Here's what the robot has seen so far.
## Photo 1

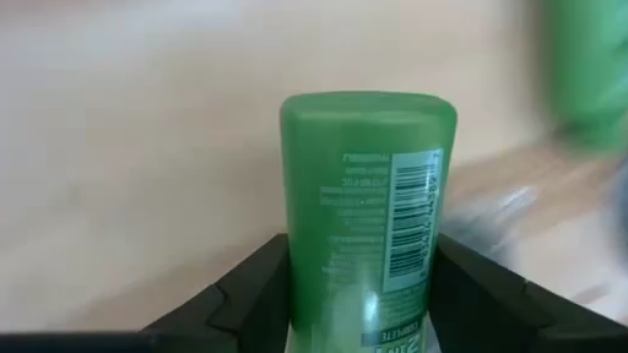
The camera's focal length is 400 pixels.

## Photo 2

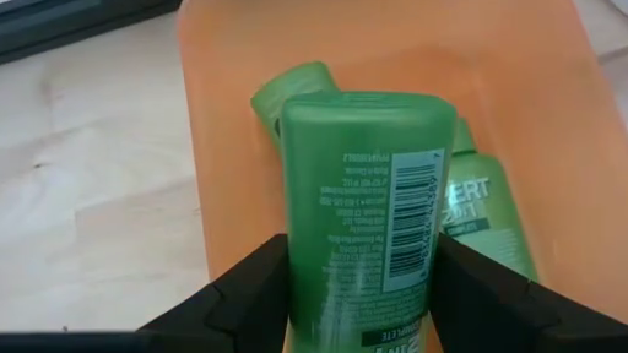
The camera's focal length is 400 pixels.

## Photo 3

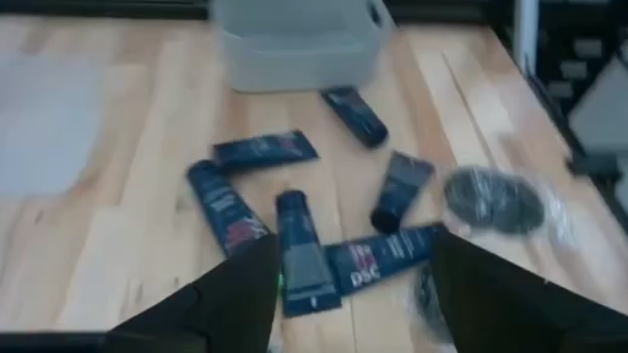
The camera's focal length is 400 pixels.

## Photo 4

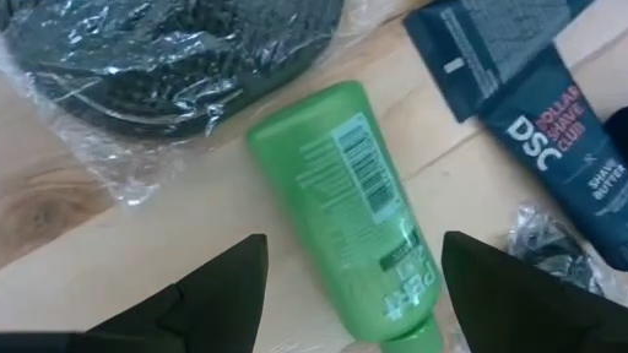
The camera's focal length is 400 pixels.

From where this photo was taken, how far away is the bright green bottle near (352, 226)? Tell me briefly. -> It's about 114 millimetres away.
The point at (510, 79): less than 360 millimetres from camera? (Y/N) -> Y
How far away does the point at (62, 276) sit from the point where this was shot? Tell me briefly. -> Around 114 millimetres.
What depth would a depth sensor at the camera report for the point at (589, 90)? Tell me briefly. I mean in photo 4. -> Roughly 178 millimetres.
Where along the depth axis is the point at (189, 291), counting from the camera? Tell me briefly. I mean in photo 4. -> Depth: 71 millimetres.
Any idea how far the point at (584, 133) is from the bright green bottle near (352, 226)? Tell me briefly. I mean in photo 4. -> About 113 millimetres, straight-line.
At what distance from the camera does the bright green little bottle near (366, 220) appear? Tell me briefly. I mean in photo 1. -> It's roughly 79 millimetres from the lens.
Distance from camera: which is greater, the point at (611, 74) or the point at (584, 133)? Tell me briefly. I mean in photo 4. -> That's the point at (611, 74).
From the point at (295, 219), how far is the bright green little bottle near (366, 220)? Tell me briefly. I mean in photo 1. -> Estimated: 16 millimetres.
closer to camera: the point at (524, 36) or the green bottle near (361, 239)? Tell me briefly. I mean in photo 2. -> Pretty sure it's the green bottle near (361, 239).
